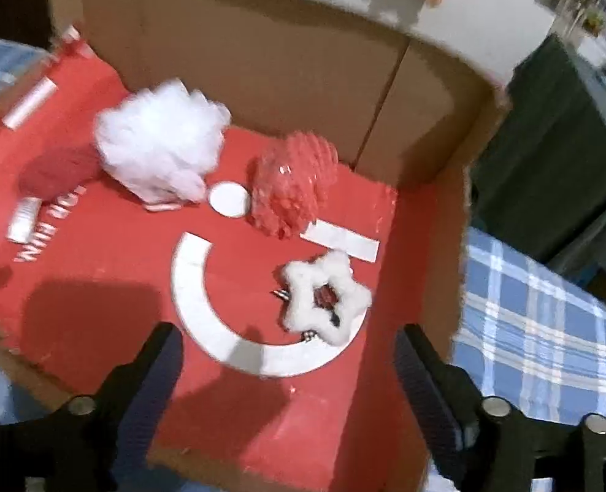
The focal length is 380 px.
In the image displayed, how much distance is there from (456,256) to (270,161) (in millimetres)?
143

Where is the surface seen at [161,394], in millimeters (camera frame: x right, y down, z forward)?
(-38, 41, 92)

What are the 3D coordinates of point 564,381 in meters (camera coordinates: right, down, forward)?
(0.235, 0.123, 0.264)

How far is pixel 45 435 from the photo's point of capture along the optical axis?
0.201 ft

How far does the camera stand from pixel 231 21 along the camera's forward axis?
242 mm

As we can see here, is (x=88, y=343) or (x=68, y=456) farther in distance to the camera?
(x=88, y=343)

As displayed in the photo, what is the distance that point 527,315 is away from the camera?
294mm

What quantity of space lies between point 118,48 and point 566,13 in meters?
1.161

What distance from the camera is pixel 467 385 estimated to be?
82 millimetres

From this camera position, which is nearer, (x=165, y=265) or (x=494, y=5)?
(x=165, y=265)

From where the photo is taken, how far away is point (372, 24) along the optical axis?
21.9cm

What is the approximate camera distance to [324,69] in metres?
0.258

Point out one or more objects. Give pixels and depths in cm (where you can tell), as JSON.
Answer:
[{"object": "white fluffy star", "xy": [327, 299], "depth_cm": 25.5}, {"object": "red knobbly soft ball", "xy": [294, 186], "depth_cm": 25.0}, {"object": "white mesh bath pouf", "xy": [162, 140]}]

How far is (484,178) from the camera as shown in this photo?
1.065 m

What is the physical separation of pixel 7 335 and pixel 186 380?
118mm

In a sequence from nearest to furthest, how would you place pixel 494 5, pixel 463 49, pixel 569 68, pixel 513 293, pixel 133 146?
1. pixel 133 146
2. pixel 513 293
3. pixel 569 68
4. pixel 494 5
5. pixel 463 49

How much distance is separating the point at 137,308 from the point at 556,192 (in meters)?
0.796

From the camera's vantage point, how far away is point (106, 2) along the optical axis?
242 millimetres
